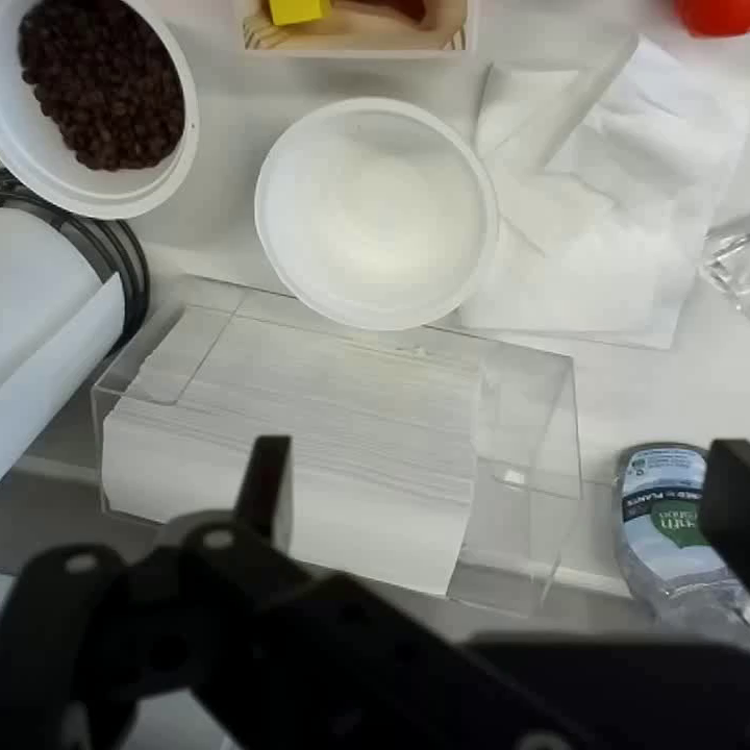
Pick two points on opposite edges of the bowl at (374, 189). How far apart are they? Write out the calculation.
Real span ≈ 15.7 cm
Opposite edges: (323, 107), (430, 322)
Span in pixels = √((430 - 323)² + (322 - 107)²) = 240 px
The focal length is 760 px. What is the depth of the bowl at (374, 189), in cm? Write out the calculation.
Distance = focal length · real span / span in pixels = 760 · 15.7 / 240 = 49.7 cm
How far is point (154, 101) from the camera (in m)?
0.50
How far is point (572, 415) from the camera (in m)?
0.59
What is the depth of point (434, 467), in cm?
48.9
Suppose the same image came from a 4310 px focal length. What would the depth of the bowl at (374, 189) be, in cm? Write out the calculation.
Distance = focal length · real span / span in pixels = 4310 · 15.7 / 240 = 281.9 cm
